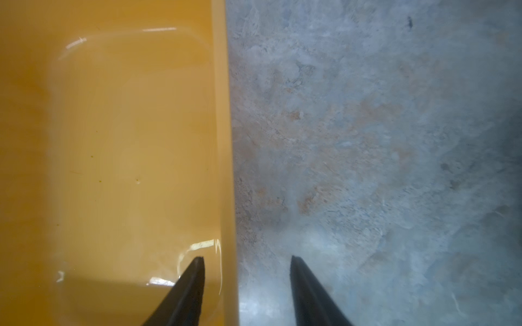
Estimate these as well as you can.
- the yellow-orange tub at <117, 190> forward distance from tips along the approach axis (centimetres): 5.5
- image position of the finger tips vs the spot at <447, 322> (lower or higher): higher
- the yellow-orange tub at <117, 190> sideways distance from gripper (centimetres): 9.8 to the left
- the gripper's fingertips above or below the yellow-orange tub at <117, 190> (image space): below
